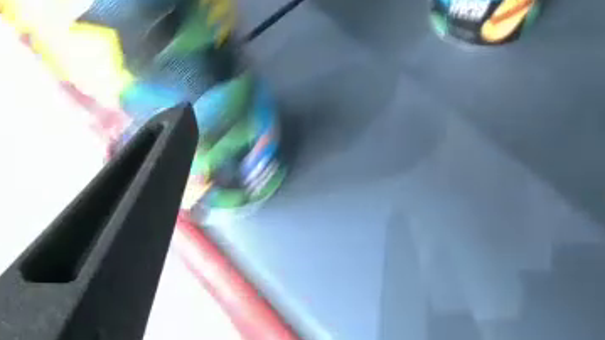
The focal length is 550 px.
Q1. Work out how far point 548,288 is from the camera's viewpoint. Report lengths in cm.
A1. It's 24.9 centimetres away.

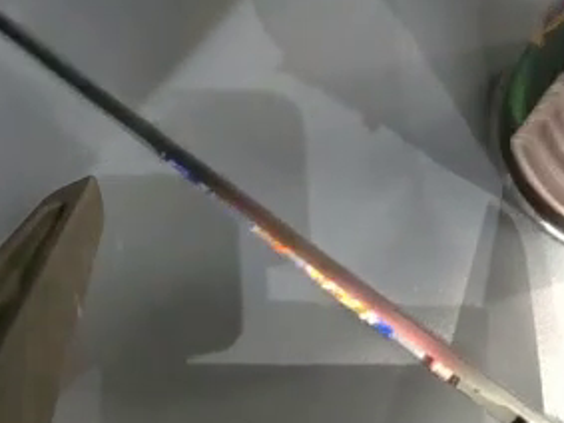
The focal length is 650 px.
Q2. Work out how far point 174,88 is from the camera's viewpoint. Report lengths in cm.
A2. It's 17.8 centimetres away.

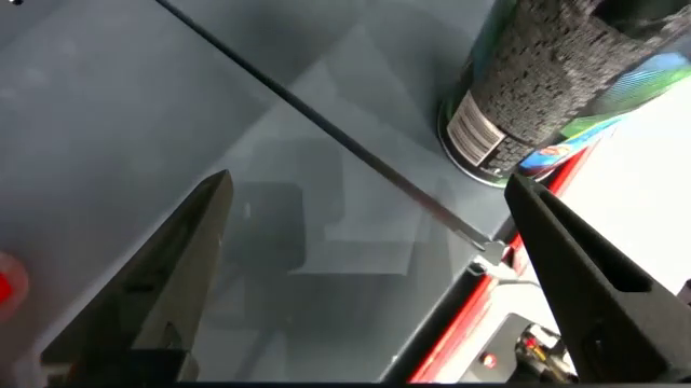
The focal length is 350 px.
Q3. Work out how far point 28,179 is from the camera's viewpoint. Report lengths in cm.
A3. It's 18.3 centimetres away.

